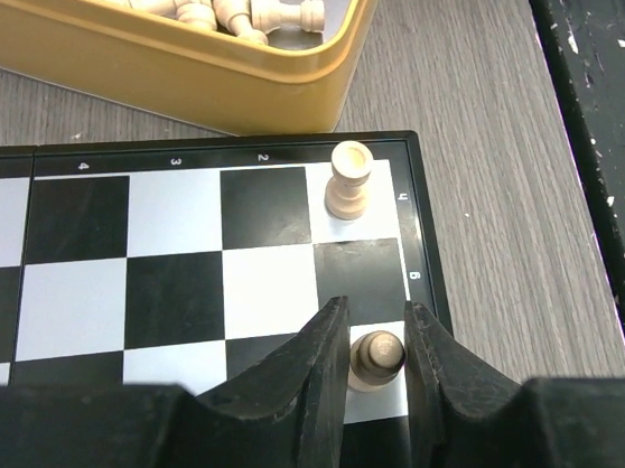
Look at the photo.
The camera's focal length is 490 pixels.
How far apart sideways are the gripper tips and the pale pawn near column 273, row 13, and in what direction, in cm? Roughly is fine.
left by 4 cm
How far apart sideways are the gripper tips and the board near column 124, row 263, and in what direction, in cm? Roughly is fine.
left by 9 cm
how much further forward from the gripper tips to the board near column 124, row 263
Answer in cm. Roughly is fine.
2 cm
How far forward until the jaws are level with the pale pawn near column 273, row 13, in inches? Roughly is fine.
5 in
